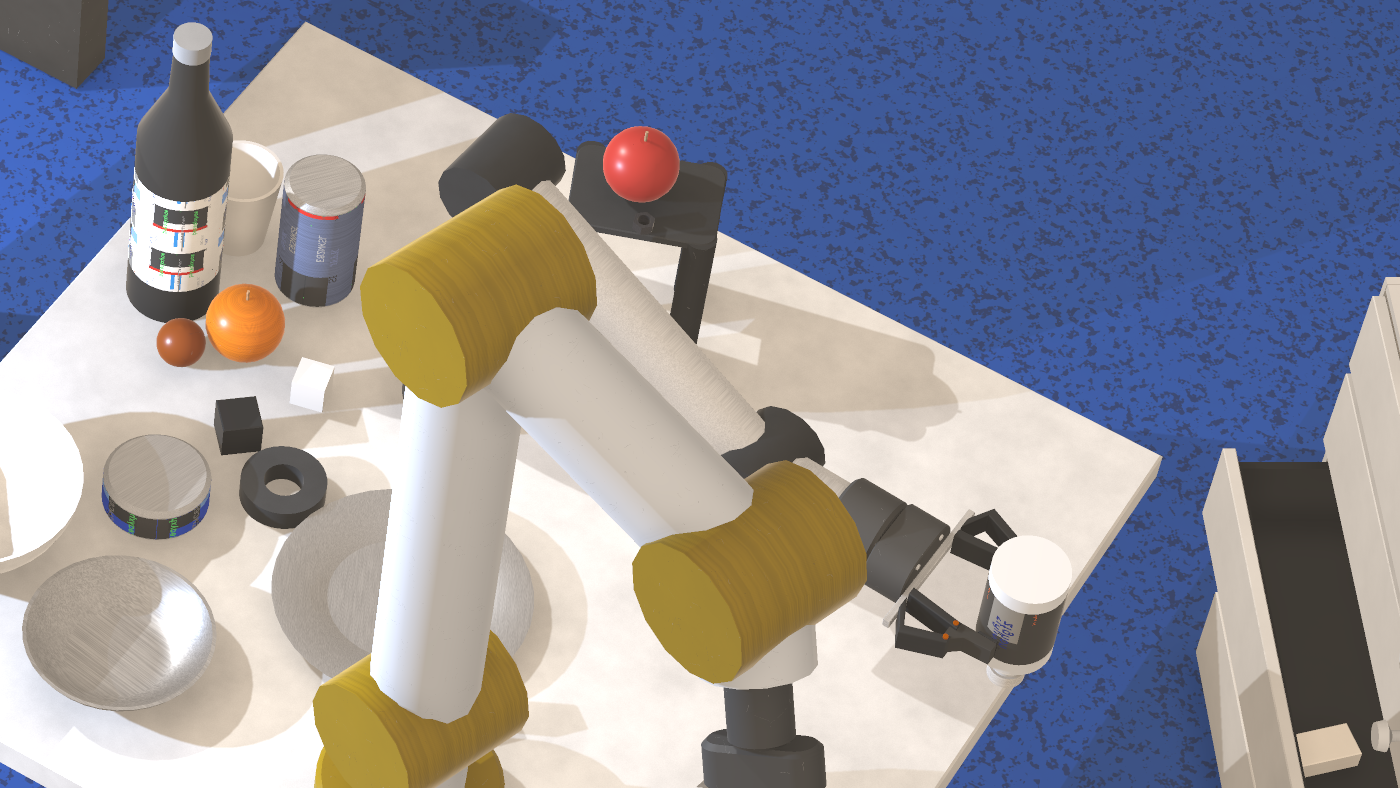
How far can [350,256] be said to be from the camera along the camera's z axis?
441.1 cm

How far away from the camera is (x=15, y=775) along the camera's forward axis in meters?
4.898

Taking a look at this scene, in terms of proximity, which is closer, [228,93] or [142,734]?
[142,734]

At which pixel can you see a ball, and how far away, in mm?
(181, 342), 4358 mm

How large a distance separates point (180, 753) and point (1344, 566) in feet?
4.210

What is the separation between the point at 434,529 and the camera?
382.0cm

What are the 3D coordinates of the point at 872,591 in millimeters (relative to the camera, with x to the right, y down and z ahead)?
(138, 158, 4332)

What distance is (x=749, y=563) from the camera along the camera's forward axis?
365.2 centimetres

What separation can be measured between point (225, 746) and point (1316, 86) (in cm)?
190.4

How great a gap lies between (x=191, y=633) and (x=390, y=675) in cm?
28.9

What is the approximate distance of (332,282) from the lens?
4.421m

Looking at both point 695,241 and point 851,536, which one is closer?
point 851,536

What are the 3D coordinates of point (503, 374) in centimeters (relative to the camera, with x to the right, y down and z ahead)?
(-13.2, -1.3, 366.0)

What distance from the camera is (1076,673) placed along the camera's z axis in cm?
512.7

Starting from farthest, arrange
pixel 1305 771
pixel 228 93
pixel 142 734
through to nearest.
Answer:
pixel 228 93, pixel 1305 771, pixel 142 734

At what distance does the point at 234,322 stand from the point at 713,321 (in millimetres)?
408

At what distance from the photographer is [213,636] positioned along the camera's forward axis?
418.0 cm

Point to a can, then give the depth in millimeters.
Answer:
(156, 487), 4262 millimeters

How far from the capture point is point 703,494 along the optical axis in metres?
3.668
